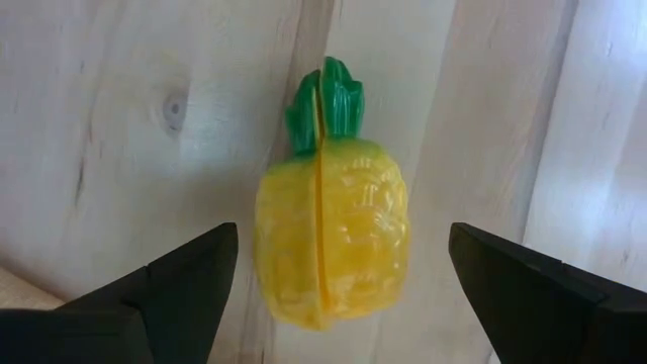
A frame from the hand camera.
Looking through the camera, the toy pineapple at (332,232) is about 8.7 centimeters away.
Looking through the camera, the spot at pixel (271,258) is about 9.2 centimeters away.
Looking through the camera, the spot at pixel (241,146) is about 12.0 centimeters away.
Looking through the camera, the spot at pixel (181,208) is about 12.1 centimeters away.
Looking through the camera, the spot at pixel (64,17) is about 10.7 centimeters away.
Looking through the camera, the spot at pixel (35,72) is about 10.9 centimeters away.
